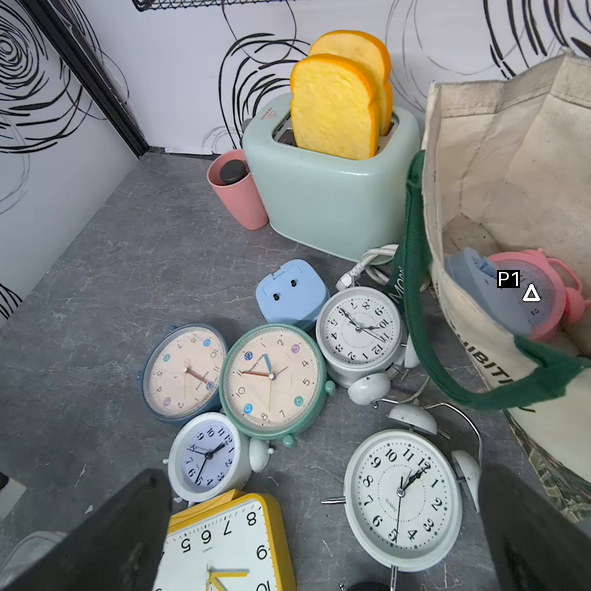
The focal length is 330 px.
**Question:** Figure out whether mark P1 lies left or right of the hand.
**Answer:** right

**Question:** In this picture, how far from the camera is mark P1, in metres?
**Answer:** around 0.374 m

